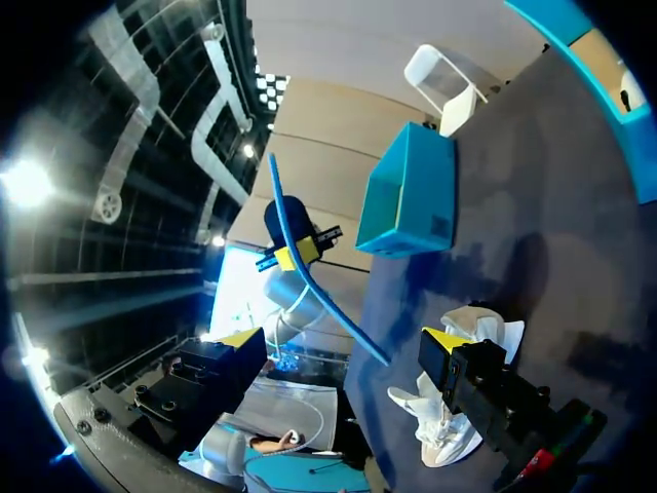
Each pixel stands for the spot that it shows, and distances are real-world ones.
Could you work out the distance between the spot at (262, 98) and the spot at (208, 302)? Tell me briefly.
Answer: It's about 6.07 meters.
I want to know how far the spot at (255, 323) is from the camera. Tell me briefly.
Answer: I'd estimate 1.76 meters.
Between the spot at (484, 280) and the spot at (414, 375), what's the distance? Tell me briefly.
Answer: The distance is about 0.28 meters.
